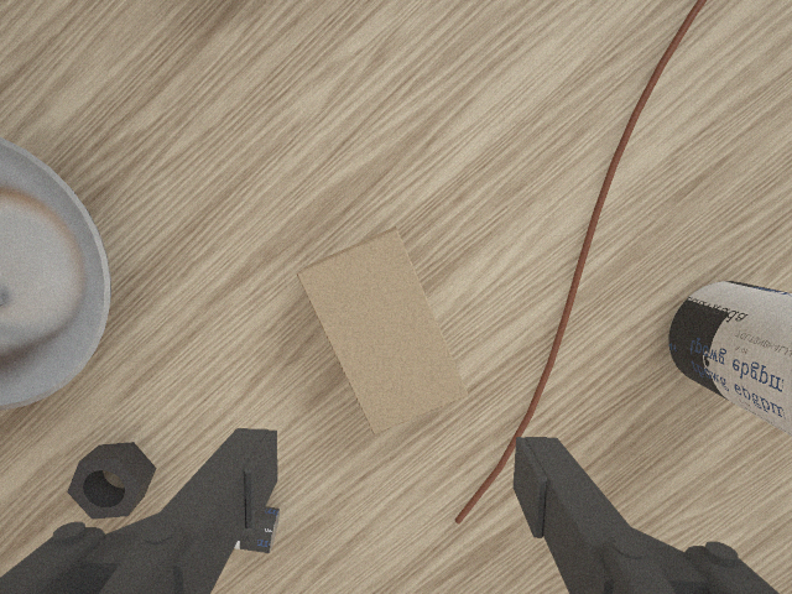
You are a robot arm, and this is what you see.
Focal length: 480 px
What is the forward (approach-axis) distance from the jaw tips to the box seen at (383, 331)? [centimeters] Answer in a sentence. Only counting the approach direction, the box seen at (383, 331) is forward of the fingertip plane by 13.1 centimeters.
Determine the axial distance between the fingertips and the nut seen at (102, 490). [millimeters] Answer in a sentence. Ignoring sideways offset, the nut seen at (102, 490) is ahead of the fingertips along the approach axis by 157 millimeters.
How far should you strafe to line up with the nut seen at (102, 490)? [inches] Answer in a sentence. The off-center distance of the nut seen at (102, 490) from the gripper centerline is 7.3 inches left.
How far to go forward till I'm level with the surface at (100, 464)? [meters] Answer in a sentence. In the gripper's forward direction, the gap from the tips to the surface at (100, 464) measures 0.144 meters.
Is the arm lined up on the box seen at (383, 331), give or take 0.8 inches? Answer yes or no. Yes.
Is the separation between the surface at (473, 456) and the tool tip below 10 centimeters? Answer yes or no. No.
